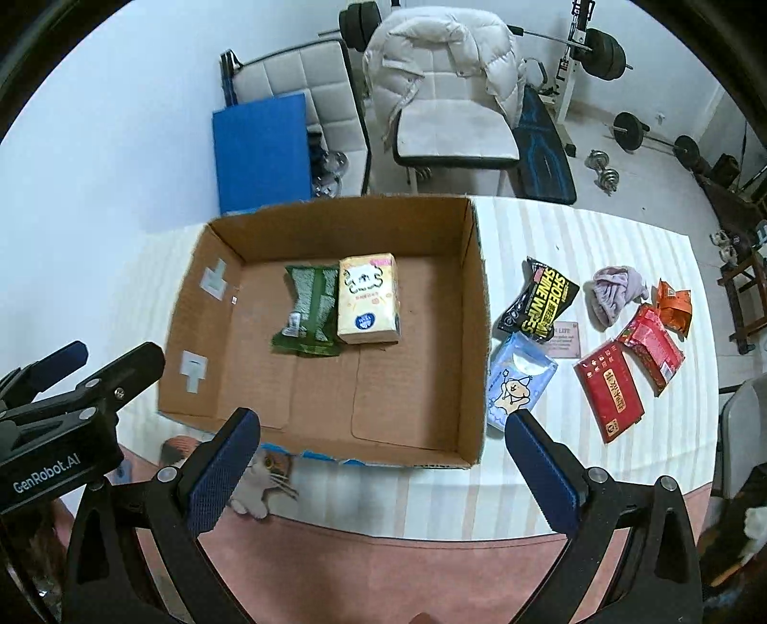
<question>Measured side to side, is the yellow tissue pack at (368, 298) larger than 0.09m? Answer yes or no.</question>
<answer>No.</answer>
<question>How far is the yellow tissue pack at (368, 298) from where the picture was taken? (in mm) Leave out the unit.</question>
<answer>307</answer>
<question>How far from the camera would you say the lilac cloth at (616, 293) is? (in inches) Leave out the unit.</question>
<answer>11.2</answer>
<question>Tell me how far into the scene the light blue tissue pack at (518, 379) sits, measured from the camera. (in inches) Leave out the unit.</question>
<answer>11.3</answer>
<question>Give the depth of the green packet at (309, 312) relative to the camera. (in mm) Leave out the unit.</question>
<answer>319</answer>
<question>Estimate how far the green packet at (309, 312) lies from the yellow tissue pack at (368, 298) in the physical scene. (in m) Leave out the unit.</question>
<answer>0.068</answer>
